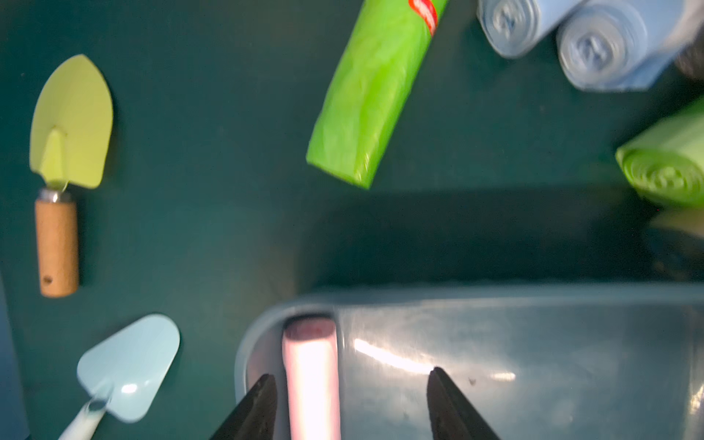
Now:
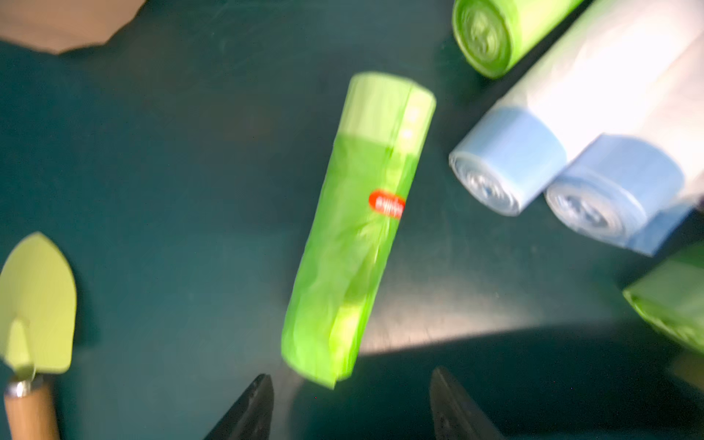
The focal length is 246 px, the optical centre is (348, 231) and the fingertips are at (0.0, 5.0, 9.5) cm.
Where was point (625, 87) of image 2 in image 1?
out of view
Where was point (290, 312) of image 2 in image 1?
[324, 110]
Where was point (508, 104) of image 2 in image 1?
out of view
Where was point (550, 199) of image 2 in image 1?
[563, 49]
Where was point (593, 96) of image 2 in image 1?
out of view
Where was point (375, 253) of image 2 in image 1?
[407, 51]
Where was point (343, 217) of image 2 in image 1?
[383, 13]
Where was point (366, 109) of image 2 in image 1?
out of view
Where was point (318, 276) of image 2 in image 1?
[354, 68]
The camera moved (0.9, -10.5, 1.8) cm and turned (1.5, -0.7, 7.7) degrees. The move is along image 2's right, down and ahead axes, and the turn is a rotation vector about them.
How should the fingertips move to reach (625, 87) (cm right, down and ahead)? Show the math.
In image 1: out of view, so can't triangulate
Depth ≈ 10.6 cm
Right of the camera ≈ 11.9 cm
Down from the camera ≈ -5.8 cm
From the fingertips = (right, down, depth) - fingertips = (11.9, -5.8, 10.6) - (0.0, 5.0, 9.5) = (11.9, -10.8, 1.1) cm
If I closed now, would that point be between the fingertips? no
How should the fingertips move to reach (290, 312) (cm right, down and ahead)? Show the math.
In image 1: (324, 110)
Lens distortion: small
Without the rotation = (324, 110) rotated by (-1.5, 0.7, -7.7) degrees = (312, 122)
Disparity in y = 122 - 312 = -190 px
Pixels from centre = 122 - 231 = -109 px
Depth = (focal length × move down - pixels from centre × move ahead) / disparity = (246 × (-10.5) - (-109) × 1.8) / (-190) = (-2583 - (-196.2)) / (-190) = -2386.8 / (-190) = 12.6 cm
Right of the camera ≈ -2.9 cm
Down from the camera ≈ 3.9 cm
From the fingertips = (right, down, depth) - fingertips = (-2.9, 3.9, 12.6) - (0.0, 5.0, 9.5) = (-2.9, -1.1, 3.1) cm
If I closed now, would that point be between the fingertips? no
